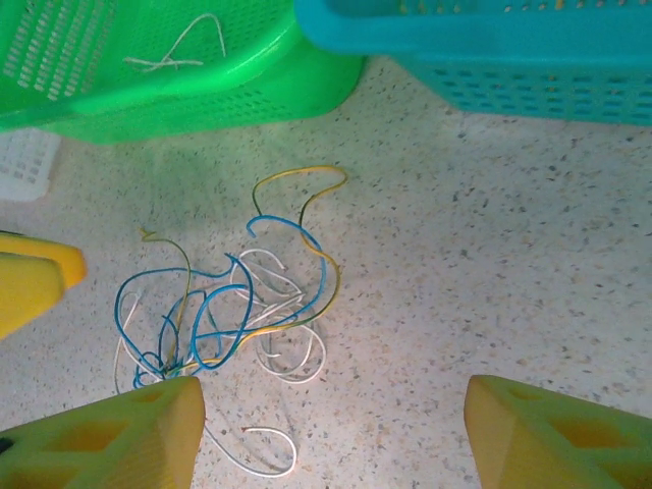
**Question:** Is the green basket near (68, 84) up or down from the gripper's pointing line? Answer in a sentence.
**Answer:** In the gripper's frame, the vertical direction toward the green basket near (68, 84) is up.

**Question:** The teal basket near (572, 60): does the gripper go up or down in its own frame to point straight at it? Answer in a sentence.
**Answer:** To aim directly at the teal basket near (572, 60), the end effector must shift, in its own frame, up.

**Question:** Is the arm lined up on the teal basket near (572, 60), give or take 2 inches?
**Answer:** No.

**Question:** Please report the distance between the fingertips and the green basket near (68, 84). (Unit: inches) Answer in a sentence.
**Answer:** The distance from the fingertips to the green basket near (68, 84) is 17.6 inches.

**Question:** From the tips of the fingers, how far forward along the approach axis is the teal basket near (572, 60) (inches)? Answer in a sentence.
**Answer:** Measured along the approach axis, the fingertips are short of the teal basket near (572, 60) by 1.8 inches.

